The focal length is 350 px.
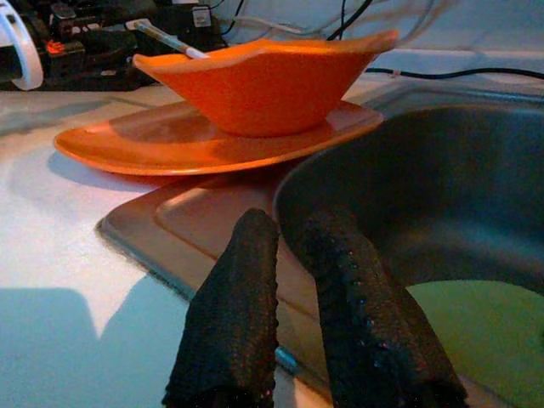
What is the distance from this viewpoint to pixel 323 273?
0.08 meters

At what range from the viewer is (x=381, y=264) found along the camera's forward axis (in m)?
0.07

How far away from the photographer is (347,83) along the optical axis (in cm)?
21.8

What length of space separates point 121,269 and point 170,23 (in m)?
0.60

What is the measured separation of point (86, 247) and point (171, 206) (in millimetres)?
44

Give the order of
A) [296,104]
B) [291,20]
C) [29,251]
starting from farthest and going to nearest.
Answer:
[291,20]
[296,104]
[29,251]

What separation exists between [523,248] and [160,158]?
38.9 cm

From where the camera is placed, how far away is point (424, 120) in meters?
0.36

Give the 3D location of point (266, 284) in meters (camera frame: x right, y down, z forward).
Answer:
(-0.001, 0.017, 0.068)

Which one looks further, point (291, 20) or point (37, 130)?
point (291, 20)

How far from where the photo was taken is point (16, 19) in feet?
0.76

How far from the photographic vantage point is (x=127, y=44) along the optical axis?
0.975 feet

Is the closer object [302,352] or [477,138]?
[302,352]

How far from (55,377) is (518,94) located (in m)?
0.45

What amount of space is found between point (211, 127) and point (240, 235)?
0.21 m

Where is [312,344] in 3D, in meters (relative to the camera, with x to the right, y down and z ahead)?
(0.013, 0.044, 0.102)

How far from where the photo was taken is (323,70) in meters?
0.19

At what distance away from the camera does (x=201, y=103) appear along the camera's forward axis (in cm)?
22.6

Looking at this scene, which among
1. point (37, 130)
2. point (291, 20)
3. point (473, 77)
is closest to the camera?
point (37, 130)

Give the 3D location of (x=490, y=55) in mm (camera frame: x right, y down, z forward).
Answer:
(276, -181, 423)

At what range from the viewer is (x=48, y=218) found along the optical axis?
0.19 m

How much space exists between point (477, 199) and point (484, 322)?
0.14m

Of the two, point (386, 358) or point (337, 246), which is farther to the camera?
point (337, 246)
